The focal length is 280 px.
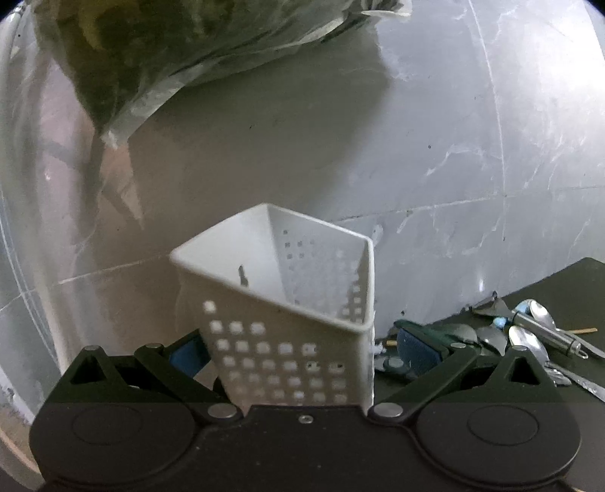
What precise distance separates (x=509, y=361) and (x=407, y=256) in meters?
0.214

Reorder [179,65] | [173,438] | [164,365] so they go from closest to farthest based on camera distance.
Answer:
[173,438]
[164,365]
[179,65]

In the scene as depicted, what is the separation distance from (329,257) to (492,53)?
0.327 metres

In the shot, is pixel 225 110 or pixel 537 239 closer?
pixel 225 110

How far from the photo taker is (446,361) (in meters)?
0.081

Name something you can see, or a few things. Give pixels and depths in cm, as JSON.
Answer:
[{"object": "white perforated plastic caddy", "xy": [287, 325], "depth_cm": 10.6}]

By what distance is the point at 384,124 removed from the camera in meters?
0.232

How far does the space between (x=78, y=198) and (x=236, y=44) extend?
21.2 cm

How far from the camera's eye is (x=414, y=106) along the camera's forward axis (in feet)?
0.754

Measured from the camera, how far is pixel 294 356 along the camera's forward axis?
111 mm

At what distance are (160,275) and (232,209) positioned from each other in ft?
0.311

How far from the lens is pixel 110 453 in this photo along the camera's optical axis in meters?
0.036

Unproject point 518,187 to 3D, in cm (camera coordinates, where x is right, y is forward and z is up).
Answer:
(27.5, 27.9, 9.2)

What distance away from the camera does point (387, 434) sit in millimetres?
49

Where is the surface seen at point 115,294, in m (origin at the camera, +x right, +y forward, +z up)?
(-0.194, 0.239, -0.036)

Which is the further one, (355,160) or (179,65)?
(355,160)

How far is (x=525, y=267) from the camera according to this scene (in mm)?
322

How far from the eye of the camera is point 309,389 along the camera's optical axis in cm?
11.8
